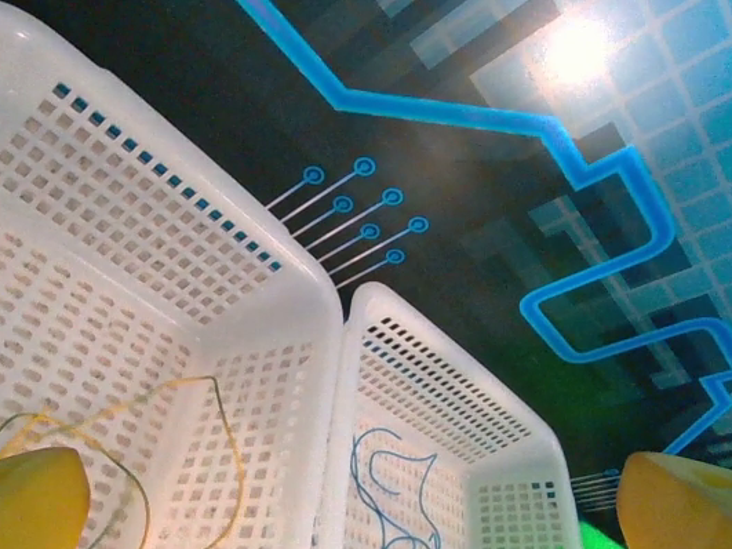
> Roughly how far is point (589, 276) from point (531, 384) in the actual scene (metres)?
0.18 m
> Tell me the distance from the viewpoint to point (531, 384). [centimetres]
62 cm
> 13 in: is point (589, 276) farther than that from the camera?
yes
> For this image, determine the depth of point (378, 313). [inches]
17 in
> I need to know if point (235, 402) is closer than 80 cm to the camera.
yes
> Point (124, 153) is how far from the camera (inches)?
12 in
